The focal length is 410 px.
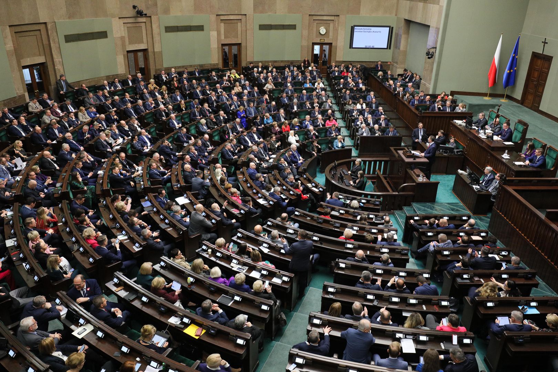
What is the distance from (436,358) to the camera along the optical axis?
4434 millimetres

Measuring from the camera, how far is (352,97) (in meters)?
16.9

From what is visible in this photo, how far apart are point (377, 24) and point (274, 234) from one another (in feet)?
61.4

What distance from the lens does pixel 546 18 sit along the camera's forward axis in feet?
46.1

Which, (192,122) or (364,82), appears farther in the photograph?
(364,82)

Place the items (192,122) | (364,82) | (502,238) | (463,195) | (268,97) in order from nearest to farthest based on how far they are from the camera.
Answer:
(502,238), (463,195), (192,122), (268,97), (364,82)

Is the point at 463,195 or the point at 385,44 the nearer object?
the point at 463,195

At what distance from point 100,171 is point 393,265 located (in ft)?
21.9

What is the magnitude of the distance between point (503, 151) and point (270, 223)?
673 centimetres

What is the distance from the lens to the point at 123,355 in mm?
4715

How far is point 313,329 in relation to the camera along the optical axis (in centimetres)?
514

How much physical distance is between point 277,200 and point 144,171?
123 inches

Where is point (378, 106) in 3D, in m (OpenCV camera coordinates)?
(4.03, -3.20, 16.66)

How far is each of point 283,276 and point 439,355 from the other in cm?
239

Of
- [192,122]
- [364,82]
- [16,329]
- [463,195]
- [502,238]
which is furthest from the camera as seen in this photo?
[364,82]

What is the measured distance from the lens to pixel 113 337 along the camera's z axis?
4.93m

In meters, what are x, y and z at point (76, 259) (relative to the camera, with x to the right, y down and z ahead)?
(-3.51, 1.28, 7.14)

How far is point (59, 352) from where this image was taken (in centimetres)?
464

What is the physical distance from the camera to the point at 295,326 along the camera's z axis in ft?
20.5

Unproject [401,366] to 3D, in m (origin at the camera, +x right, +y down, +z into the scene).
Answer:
(1.39, 2.05, 4.67)

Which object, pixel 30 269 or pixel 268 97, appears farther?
pixel 268 97

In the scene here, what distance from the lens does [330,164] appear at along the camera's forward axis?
12359 mm

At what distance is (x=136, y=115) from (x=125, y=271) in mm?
8083
